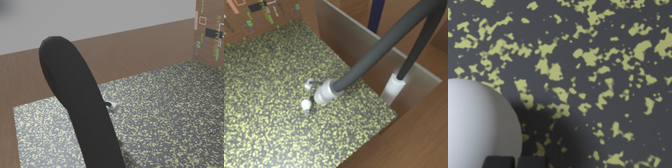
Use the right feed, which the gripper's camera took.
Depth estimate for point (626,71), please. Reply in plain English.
Point (626,71) has a depth from the camera of 16.4 cm.

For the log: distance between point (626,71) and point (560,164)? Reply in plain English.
Point (626,71) and point (560,164) are 5.8 cm apart.

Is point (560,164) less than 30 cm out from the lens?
Yes.

